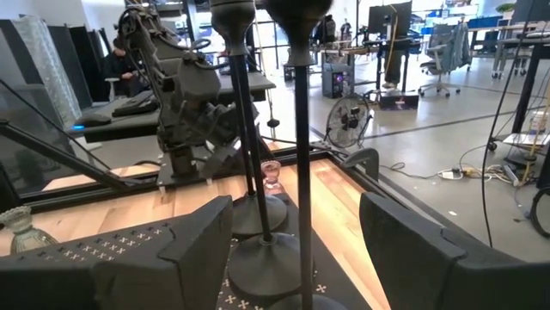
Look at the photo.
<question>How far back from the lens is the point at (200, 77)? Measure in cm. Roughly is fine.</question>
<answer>approx. 42 cm</answer>
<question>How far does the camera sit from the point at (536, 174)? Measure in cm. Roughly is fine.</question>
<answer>approx. 208 cm</answer>
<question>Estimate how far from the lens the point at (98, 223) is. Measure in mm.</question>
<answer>approx. 554 mm</answer>
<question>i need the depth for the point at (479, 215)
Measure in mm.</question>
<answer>approx. 1854 mm</answer>
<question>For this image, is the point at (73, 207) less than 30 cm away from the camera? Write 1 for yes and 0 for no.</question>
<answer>0</answer>
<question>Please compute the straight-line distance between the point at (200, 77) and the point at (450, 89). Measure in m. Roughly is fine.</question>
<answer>approx. 5.79 m</answer>
